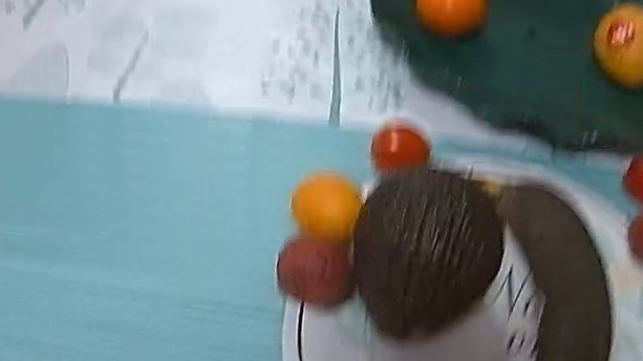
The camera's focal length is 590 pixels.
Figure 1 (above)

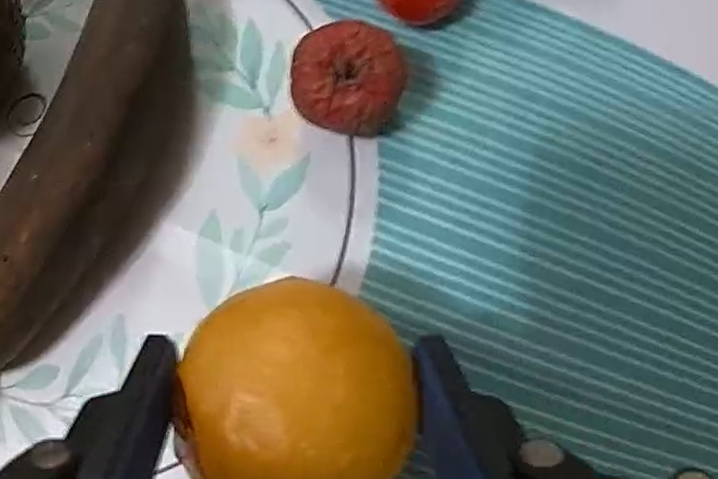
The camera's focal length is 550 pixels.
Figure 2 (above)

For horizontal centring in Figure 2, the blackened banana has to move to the right.
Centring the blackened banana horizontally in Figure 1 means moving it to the left.
